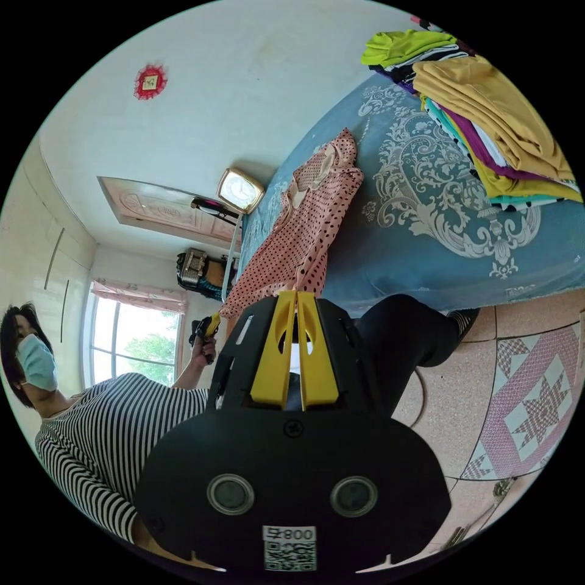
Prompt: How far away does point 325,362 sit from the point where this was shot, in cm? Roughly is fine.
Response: 7 centimetres

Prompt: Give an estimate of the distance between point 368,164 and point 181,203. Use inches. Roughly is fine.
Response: 84 inches

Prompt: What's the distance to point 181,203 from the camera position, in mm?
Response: 1607 millimetres

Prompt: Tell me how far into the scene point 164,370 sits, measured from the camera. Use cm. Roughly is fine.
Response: 307 centimetres

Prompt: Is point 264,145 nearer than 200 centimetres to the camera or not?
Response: yes

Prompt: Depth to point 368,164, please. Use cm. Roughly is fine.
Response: 39 centimetres

